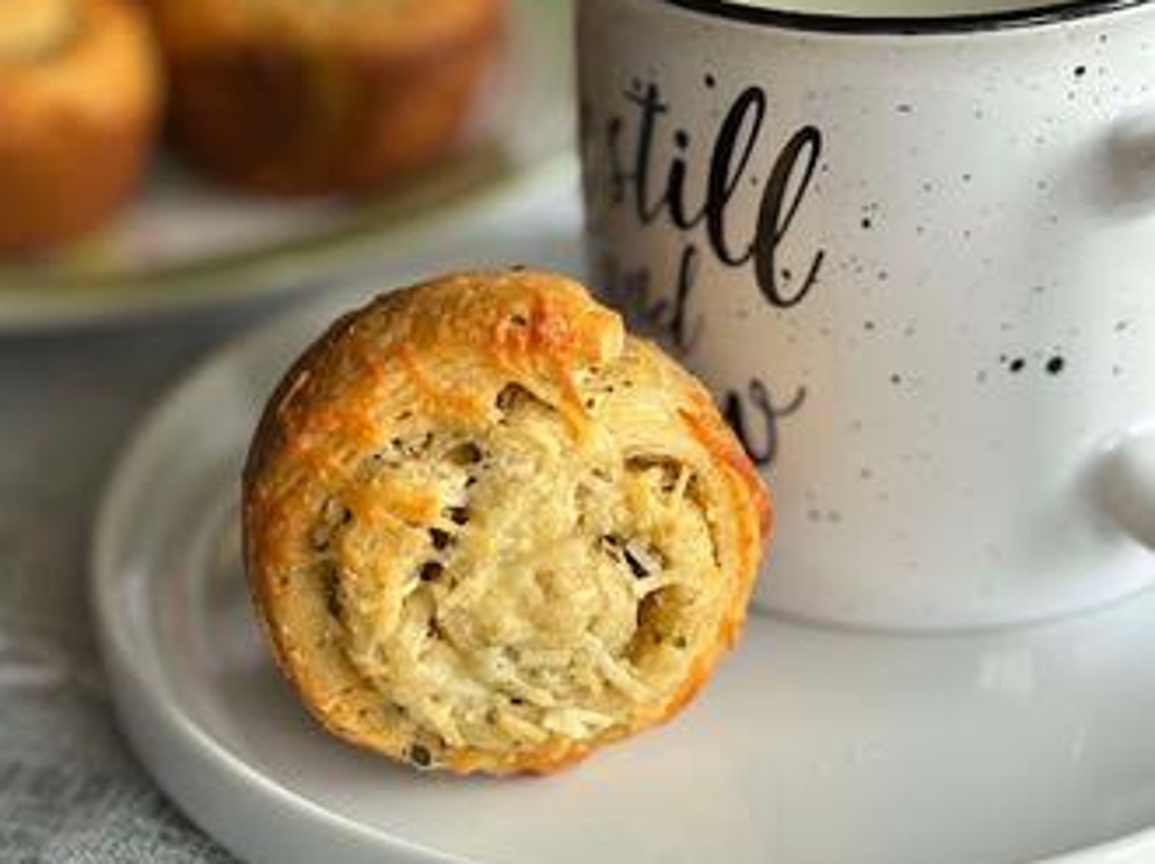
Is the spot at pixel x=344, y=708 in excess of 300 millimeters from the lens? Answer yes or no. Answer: Yes
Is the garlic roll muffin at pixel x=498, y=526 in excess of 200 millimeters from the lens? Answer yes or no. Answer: Yes
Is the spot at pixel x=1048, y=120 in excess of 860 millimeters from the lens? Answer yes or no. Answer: No
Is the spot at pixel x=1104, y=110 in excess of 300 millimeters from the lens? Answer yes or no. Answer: Yes
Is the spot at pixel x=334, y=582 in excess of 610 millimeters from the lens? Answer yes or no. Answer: No
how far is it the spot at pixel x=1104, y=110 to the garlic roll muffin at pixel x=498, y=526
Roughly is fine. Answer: 9 centimeters
